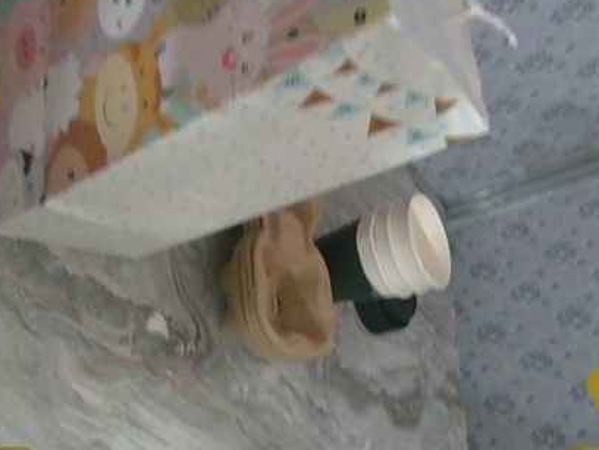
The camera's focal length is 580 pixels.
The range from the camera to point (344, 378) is 61.1 cm.
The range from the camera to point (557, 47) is 77.4 cm.
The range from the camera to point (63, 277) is 37.6 cm.
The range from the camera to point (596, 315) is 86.6 cm.
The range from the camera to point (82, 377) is 36.4 cm.
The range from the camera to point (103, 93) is 29.6 cm.
